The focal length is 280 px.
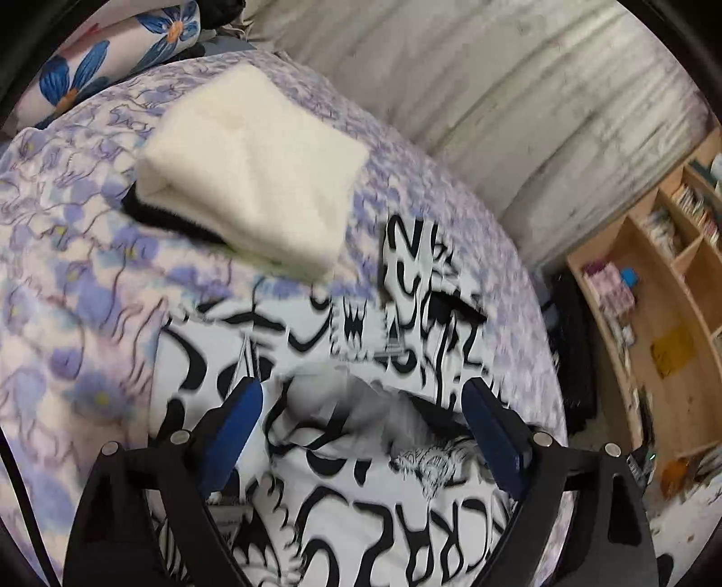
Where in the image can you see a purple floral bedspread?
(67, 316)

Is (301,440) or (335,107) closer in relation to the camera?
(301,440)

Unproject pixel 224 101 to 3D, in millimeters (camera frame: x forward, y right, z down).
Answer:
(243, -166, -253)

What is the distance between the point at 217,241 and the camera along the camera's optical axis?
11.00 inches

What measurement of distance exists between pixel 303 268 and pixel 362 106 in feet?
3.582

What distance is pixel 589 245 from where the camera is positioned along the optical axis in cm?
108.7

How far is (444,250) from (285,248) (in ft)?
1.293

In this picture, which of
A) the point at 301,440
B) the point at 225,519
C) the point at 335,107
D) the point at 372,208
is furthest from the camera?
the point at 335,107

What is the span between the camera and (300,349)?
273 millimetres

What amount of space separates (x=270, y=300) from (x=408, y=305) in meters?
0.202

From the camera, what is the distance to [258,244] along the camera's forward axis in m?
0.280

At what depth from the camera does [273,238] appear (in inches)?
10.69

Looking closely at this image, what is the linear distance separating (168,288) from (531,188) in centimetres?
153.9

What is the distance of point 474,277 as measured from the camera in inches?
26.38

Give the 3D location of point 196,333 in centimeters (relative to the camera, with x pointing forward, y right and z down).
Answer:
(20.6, -13.7, 2.3)

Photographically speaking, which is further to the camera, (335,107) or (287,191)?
(335,107)

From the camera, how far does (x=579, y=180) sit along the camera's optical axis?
942 millimetres

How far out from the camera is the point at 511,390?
553mm
